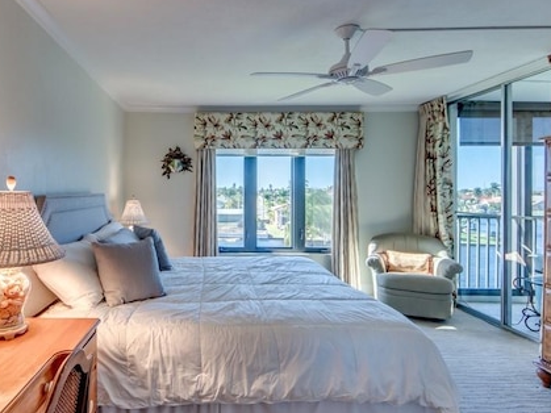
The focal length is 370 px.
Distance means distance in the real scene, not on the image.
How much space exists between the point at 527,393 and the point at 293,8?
3044 mm

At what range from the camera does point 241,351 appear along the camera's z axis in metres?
1.75

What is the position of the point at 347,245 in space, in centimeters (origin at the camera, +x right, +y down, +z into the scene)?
(90, 50, 485)

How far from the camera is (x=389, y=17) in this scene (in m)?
2.48

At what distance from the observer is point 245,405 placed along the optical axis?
1832 mm

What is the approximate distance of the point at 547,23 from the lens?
8.88 feet

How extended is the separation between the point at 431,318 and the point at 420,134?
2.29 meters

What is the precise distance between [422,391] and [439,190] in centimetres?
323

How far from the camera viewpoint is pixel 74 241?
2.47 metres

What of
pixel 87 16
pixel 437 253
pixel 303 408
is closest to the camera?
pixel 303 408

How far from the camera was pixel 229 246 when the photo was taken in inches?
198

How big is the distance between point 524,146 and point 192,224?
3.79m

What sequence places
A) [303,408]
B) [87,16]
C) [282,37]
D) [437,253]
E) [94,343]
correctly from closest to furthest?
[94,343]
[303,408]
[87,16]
[282,37]
[437,253]

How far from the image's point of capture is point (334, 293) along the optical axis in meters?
2.33

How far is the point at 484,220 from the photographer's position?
4.77 m

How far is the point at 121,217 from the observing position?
4082 mm

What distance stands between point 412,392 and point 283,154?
11.9 feet

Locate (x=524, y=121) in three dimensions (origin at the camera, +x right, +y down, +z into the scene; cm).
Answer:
(256, -88, 419)

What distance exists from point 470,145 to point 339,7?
9.71ft

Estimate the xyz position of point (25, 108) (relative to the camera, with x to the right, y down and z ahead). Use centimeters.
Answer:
(-144, -56, 198)

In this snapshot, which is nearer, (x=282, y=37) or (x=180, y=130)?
(x=282, y=37)

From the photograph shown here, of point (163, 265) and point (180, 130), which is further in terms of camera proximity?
point (180, 130)

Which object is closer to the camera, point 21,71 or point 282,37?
point 21,71
